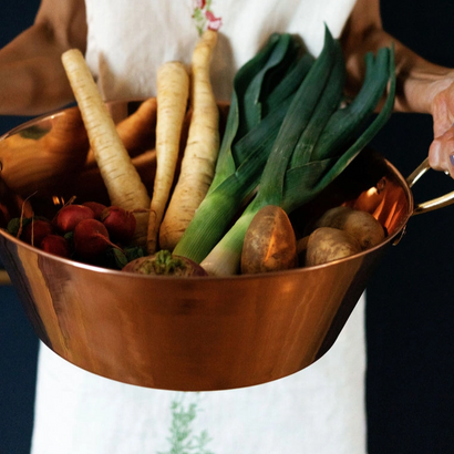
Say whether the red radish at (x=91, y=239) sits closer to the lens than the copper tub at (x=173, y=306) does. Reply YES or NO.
NO
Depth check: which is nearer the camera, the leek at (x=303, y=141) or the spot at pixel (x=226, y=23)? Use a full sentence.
Of the leek at (x=303, y=141) and the spot at pixel (x=226, y=23), the shallower in depth is the leek at (x=303, y=141).
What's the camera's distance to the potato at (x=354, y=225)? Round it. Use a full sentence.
From where the picture was taken, the potato at (x=354, y=225) is about 79 centimeters away.
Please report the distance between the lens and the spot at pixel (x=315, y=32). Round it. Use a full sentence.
The spot at pixel (x=315, y=32) is at a depth of 104 centimeters.
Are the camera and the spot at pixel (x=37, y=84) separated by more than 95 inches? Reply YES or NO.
NO
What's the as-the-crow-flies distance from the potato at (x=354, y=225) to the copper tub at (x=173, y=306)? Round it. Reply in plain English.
Straight-line distance, the potato at (x=354, y=225) to the copper tub at (x=173, y=306): 21 centimeters.
